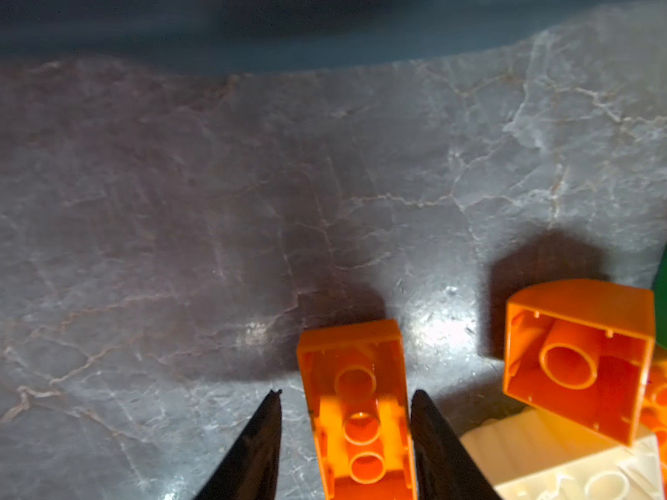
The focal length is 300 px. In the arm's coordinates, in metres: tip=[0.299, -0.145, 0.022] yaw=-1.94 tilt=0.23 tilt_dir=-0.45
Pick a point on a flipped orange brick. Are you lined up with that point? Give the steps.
Flipped orange brick: at (359, 415)
Spot straight below the gripper: (346, 406)
Error right in the image: about 0.004 m
Error up in the image: about 0.004 m
Image right, in the arm's axes = (cos(yaw), sin(yaw)) = (cos(-1.94), sin(-1.94)) = (-0.361, -0.933)
Image up, in the arm's axes = (-sin(yaw), cos(yaw)) = (0.933, -0.361)
Move = error right * image right + error up * image up = 0.004 * (-0.361, -0.933) + 0.004 * (0.933, -0.361) = (0.002, -0.005) m
Target = tip + move = (0.299, -0.145) + (0.002, -0.005) = (0.301, -0.150) m
Distance to move = sqrt(0.002^2 + (-0.005)^2) = 0.005 m
Lined up (within 0.02 m)? 0.005 < 0.02, so yes
